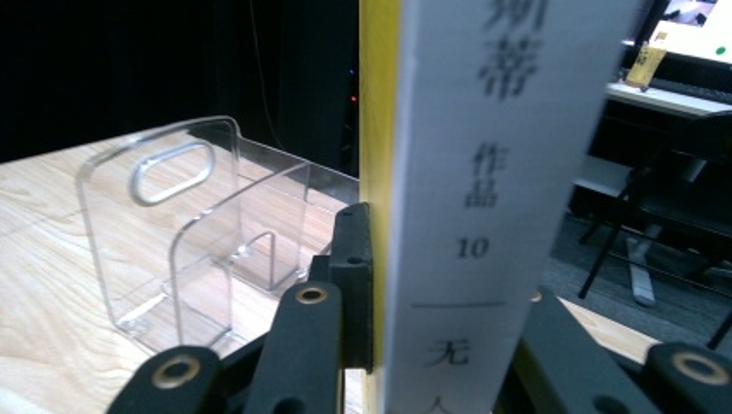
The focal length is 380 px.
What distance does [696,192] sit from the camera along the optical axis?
1.42m

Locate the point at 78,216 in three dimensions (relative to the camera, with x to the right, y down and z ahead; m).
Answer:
(-0.314, 0.011, 0.408)

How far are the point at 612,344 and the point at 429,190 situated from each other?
1.403ft

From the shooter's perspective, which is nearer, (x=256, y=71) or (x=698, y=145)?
(x=698, y=145)

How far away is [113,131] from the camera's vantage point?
1216 millimetres

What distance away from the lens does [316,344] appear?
0.198 feet

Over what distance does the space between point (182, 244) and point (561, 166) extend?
227mm

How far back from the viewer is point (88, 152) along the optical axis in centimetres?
52.8

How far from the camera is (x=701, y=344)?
1.28 metres

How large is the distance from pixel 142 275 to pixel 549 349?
12.77 inches

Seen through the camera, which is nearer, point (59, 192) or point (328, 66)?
point (59, 192)

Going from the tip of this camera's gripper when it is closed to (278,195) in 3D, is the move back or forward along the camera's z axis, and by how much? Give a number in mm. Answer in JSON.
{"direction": "forward", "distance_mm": 190}

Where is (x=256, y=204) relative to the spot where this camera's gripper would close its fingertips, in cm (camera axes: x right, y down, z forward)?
(-9.0, -0.8, 16.9)

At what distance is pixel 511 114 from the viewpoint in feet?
0.12

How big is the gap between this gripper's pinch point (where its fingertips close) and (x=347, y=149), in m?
1.67

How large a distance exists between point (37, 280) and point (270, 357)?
0.39 metres

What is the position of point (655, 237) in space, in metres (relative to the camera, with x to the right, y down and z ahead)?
(1.258, 0.133, 1.616)

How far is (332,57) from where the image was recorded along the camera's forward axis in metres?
1.49

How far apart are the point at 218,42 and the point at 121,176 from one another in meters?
1.25

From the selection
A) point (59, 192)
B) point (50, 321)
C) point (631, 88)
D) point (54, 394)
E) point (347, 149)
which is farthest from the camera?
point (347, 149)

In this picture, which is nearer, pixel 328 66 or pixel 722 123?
pixel 722 123

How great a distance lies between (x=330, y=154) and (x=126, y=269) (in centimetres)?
145.4

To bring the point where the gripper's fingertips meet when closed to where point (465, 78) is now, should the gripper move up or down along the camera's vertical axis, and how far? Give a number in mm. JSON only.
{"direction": "up", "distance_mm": 19}

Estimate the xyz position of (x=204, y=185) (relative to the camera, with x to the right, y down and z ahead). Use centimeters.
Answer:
(-14.1, -1.9, 32.9)

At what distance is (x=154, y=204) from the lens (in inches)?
11.33

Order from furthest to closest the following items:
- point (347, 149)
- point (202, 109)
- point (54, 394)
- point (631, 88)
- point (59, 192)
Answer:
point (347, 149) > point (202, 109) > point (631, 88) > point (59, 192) > point (54, 394)

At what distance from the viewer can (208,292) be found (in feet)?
0.87
